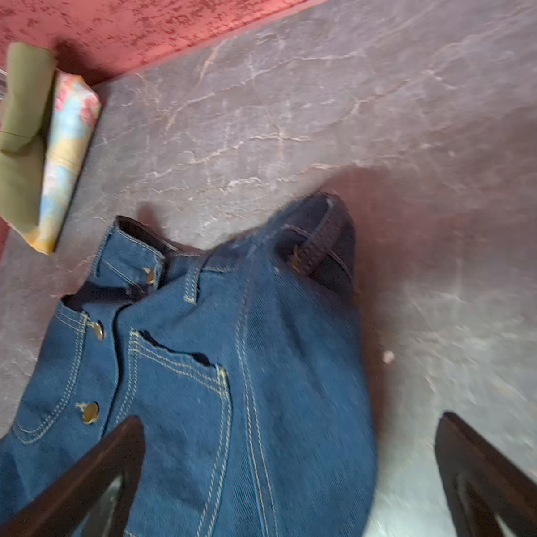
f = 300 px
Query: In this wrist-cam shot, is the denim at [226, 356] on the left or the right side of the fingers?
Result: Left.
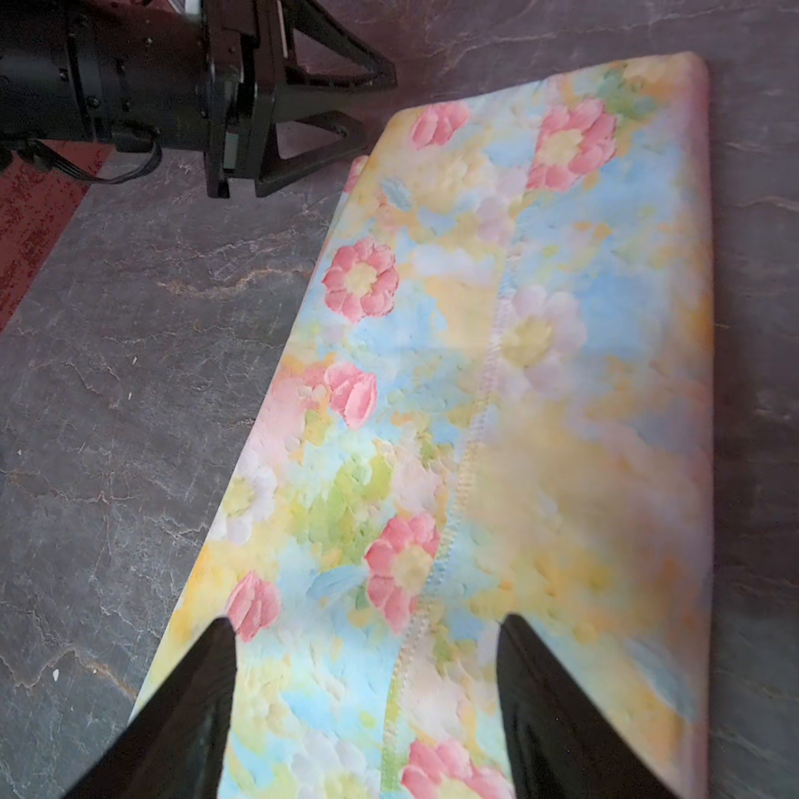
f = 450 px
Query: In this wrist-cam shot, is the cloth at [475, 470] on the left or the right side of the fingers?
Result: Right.
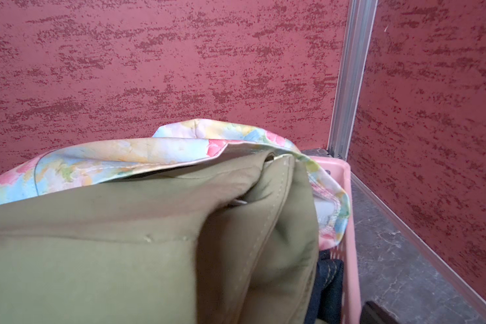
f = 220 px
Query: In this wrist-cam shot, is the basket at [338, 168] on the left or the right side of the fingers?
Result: Right.
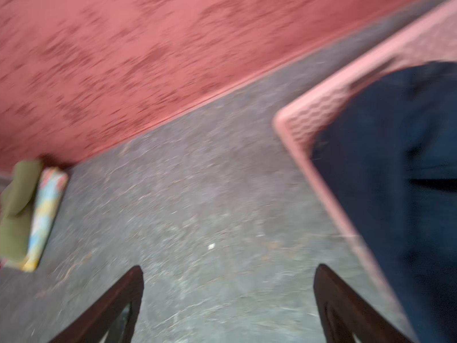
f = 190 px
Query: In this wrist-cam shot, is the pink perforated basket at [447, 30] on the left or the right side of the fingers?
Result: Right.
